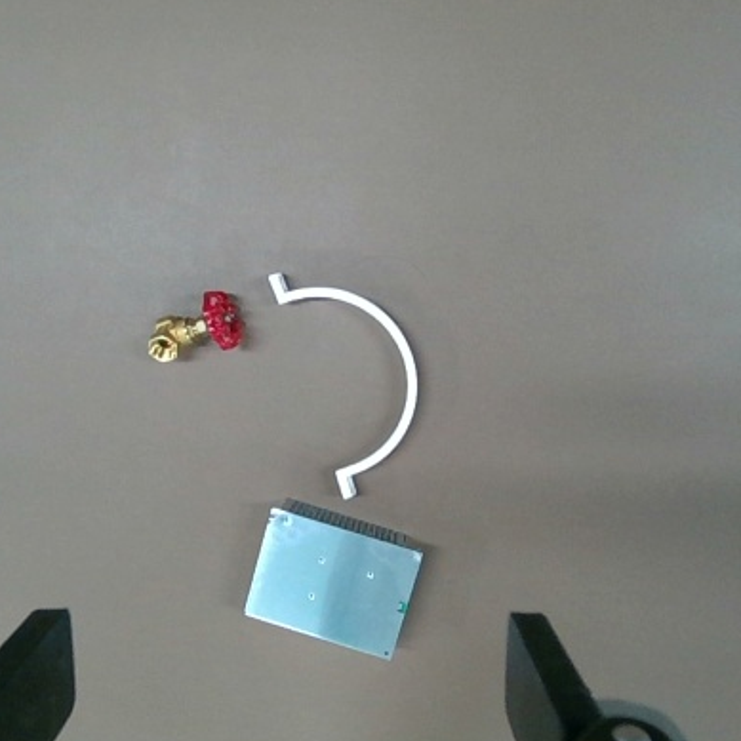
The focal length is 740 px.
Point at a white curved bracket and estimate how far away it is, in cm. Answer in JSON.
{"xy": [284, 294], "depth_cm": 62.5}
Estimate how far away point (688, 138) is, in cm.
58.5
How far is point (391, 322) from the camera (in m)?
0.61
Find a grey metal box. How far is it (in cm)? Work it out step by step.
Pixel: (336, 576)
Edge pixels: (260, 554), (409, 600)
Size in the image = √((409 − 260)² + (600 − 554)²) = 156 px
Physical size ≈ 12.9 cm
Depth = focal length × physical size / size in the image = 740 × 12.9 / 156 = 61.2 cm
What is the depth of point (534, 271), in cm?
60.8
